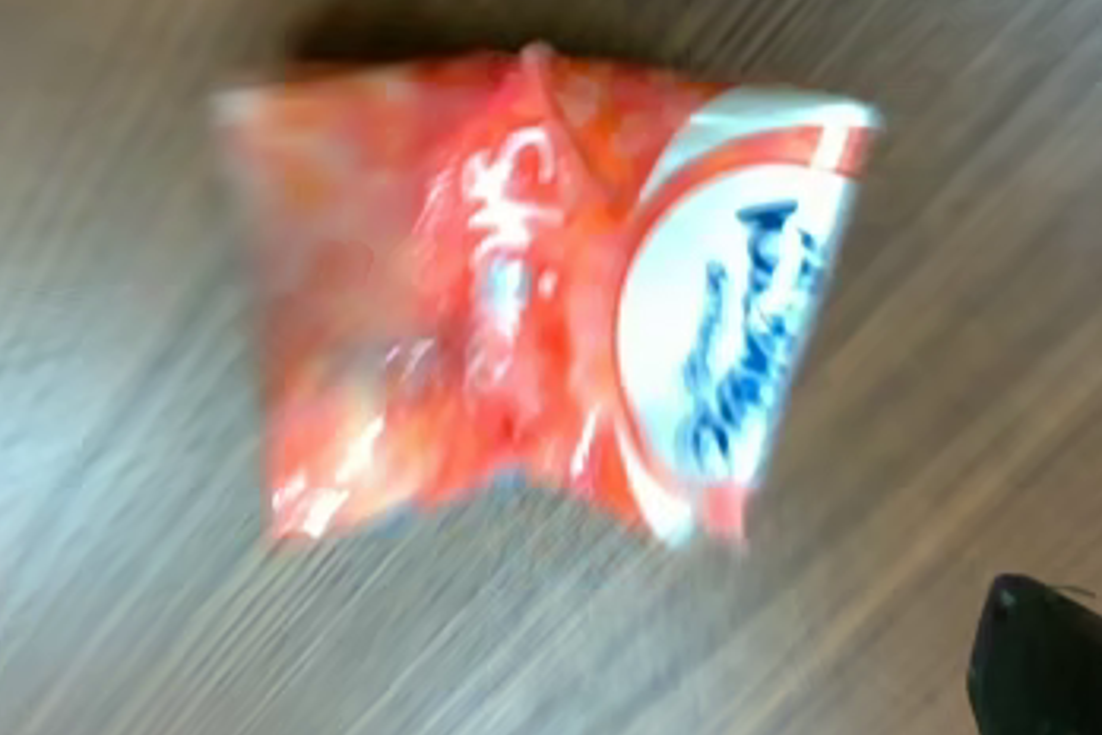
**Question:** Does the pink-orange tissue pack surpass 15 centimetres in width?
**Answer:** Nope.

